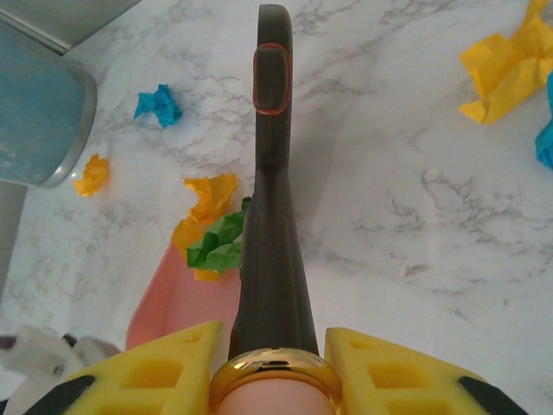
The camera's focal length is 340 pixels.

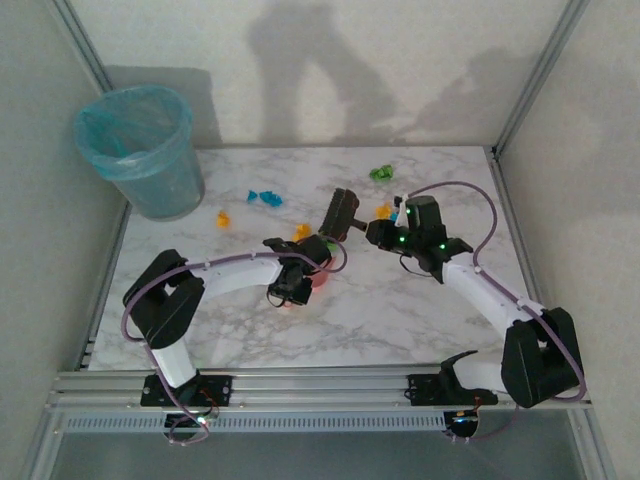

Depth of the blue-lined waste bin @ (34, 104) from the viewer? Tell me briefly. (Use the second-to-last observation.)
Relative to the camera, the blue-lined waste bin @ (34, 104) sits at a depth of 45.9 cm.
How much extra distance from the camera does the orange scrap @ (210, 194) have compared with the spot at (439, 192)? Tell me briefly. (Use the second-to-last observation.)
The extra depth of the orange scrap @ (210, 194) over the spot at (439, 192) is 8.2 cm.
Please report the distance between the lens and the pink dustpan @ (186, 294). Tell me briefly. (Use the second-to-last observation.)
The z-distance from the camera to the pink dustpan @ (186, 294) is 32.0 cm.
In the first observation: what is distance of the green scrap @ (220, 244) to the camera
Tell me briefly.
Looking through the camera, the green scrap @ (220, 244) is about 23.7 cm away.
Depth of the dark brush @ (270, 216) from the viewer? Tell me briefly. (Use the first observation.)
From where the picture was taken, the dark brush @ (270, 216) is about 12.3 cm away.
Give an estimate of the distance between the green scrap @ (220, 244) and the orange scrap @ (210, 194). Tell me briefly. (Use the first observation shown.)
The distance of the green scrap @ (220, 244) from the orange scrap @ (210, 194) is about 7.1 cm.
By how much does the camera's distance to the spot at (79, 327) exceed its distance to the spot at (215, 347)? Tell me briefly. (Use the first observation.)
The spot at (79, 327) is farther from the camera than the spot at (215, 347) by 34.6 cm.
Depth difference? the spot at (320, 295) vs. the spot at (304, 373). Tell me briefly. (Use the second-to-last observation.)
Measured from the camera, the spot at (320, 295) sits behind the spot at (304, 373) by 17.6 cm.
